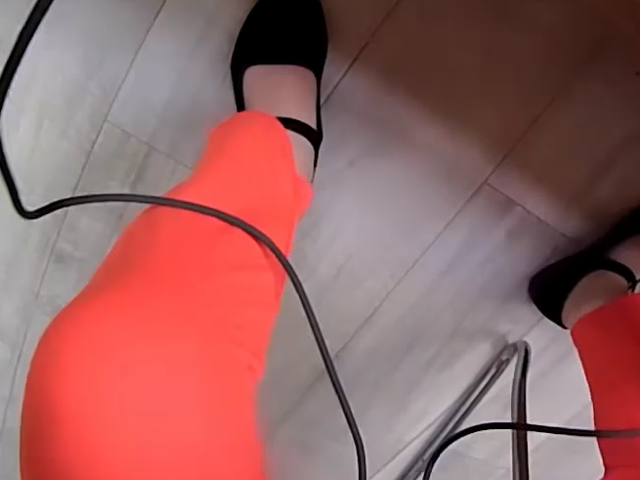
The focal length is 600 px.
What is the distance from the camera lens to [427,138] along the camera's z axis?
0.64 m

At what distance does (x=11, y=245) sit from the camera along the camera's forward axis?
0.72 m

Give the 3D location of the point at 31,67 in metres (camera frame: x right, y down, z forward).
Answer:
(-0.328, -0.186, 0.594)

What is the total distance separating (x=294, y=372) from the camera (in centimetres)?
83.1

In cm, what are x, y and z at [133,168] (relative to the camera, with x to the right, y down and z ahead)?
(-21.7, -8.1, 66.6)

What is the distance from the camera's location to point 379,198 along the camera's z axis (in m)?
0.67

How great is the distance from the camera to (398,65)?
0.60 metres

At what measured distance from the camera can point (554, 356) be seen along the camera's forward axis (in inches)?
32.69

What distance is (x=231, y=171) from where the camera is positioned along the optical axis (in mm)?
424

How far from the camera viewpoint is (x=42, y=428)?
0.759 ft

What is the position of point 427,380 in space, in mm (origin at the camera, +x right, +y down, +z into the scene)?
(147, 197, 816)

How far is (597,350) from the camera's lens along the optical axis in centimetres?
57.0
